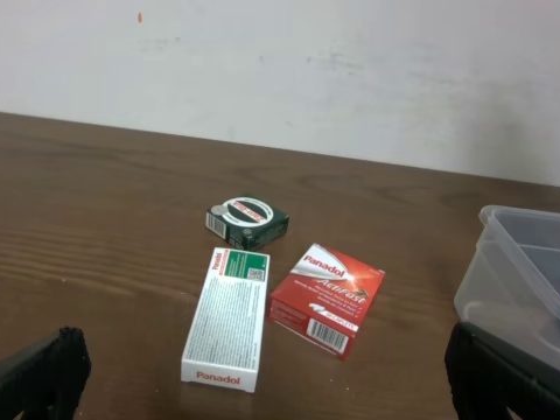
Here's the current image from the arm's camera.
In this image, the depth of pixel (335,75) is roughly 54.9 centimetres.
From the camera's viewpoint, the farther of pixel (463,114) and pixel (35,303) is pixel (463,114).
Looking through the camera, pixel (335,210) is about 47.4 centimetres away.
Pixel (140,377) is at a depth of 24.9 centimetres.
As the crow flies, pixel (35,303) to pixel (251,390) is 18.2 centimetres.
